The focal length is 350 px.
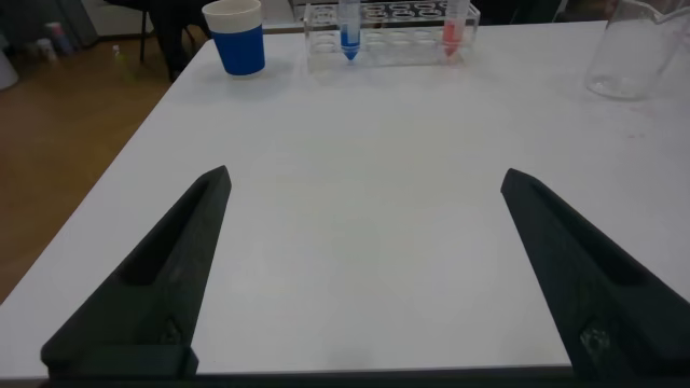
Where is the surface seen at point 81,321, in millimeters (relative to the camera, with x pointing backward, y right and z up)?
(-78, -58, -29)

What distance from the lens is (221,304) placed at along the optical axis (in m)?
0.241

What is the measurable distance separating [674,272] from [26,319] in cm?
45.7

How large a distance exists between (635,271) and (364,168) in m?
0.267

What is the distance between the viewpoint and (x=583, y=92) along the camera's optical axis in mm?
439

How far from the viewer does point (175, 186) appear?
336 mm

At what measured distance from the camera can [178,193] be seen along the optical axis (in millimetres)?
329

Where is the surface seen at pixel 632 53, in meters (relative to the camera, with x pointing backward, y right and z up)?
(-0.383, 0.325, 0.155)

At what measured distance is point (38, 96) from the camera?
2112 mm

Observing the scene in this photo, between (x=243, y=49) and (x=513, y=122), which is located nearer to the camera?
(x=513, y=122)

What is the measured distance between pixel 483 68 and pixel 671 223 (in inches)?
12.05

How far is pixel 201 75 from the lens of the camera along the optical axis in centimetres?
51.5

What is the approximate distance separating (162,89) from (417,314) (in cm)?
228.0

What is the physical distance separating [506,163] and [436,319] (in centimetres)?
18.9

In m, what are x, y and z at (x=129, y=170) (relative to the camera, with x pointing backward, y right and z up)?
(-0.357, -0.216, 0.023)

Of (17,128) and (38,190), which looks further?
(17,128)

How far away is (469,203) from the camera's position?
0.303m

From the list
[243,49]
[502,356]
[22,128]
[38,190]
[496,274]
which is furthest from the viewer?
[22,128]

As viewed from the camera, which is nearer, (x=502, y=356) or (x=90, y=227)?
(x=502, y=356)

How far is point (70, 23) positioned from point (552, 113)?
3323 millimetres

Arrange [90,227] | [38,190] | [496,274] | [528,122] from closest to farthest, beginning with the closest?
[496,274] → [90,227] → [528,122] → [38,190]

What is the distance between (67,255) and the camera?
10.98 inches

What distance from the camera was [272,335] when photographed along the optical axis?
224 mm
